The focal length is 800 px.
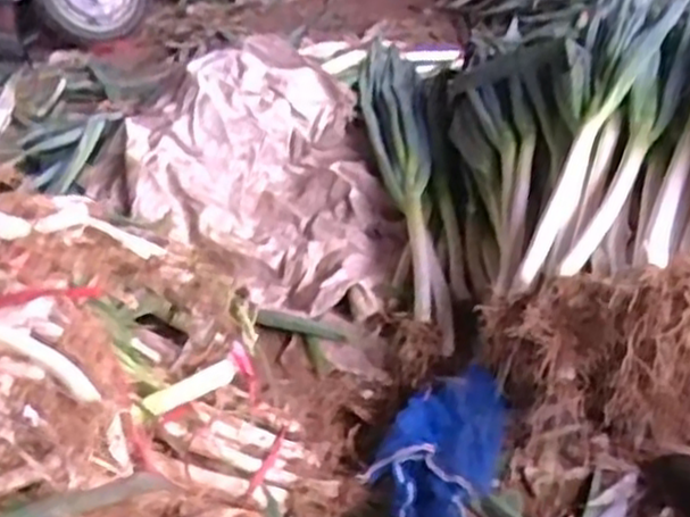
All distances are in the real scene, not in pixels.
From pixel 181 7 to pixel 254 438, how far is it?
1.913 meters

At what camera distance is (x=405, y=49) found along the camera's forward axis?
2026 mm

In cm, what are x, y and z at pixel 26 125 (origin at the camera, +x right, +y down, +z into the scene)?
(-65.8, -27.4, 172.8)

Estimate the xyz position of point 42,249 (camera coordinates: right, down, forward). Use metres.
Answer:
(-0.351, -0.010, 0.964)

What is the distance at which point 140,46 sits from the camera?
7.711ft

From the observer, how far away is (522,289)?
1.043 meters

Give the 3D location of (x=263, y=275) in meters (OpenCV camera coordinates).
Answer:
(-0.137, 0.030, 1.373)

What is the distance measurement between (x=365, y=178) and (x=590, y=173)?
446mm

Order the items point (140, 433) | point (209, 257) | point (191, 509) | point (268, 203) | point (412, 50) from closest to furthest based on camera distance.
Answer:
1. point (191, 509)
2. point (140, 433)
3. point (209, 257)
4. point (268, 203)
5. point (412, 50)

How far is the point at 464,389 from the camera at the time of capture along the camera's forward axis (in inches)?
39.53

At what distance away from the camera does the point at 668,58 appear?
1.249 meters

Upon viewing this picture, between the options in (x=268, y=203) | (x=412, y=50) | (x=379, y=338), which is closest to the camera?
(x=379, y=338)

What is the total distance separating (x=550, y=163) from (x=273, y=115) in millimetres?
586

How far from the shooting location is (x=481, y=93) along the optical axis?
1.434 metres

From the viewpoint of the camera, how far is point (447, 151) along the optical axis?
1433 mm

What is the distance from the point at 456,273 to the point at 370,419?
11.86 inches

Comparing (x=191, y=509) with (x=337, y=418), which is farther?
(x=337, y=418)

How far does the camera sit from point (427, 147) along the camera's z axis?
4.972 feet

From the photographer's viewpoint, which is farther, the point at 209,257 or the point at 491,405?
the point at 209,257

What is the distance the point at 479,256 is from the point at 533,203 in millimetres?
129

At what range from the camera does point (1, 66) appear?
2259 mm

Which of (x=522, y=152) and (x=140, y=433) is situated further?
(x=522, y=152)

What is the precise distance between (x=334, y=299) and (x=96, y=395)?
556 mm
